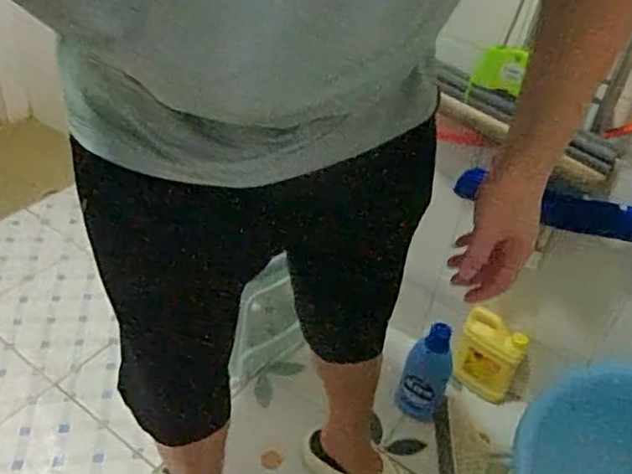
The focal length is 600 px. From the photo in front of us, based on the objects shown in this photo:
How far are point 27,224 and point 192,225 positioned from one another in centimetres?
101.0

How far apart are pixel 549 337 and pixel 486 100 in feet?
1.590

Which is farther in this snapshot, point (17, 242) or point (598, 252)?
point (17, 242)

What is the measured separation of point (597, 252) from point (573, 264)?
0.044m

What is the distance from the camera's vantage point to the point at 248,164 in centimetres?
51.5

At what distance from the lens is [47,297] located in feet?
4.534

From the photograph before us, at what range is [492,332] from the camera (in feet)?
3.917

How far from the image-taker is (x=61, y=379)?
1.221 metres

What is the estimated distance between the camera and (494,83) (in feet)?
3.090

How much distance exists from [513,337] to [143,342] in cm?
75.6

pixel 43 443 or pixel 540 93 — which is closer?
pixel 540 93

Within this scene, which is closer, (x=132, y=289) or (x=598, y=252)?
(x=132, y=289)

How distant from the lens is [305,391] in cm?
121.5

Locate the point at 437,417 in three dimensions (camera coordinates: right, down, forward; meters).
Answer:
(0.247, 0.369, 1.227)

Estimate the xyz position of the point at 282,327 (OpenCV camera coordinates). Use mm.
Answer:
(-73, 200, 1320)

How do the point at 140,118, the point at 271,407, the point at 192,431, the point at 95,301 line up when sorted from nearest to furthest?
the point at 140,118, the point at 192,431, the point at 271,407, the point at 95,301

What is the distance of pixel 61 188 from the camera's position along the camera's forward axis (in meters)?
1.640

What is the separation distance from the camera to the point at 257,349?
1.278m

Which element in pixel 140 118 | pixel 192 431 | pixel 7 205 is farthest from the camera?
pixel 7 205

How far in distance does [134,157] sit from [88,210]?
14.0 cm

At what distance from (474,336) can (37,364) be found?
0.899 m

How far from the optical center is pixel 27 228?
151.0cm

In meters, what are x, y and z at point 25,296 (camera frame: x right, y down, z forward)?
(-0.661, 0.134, 1.367)
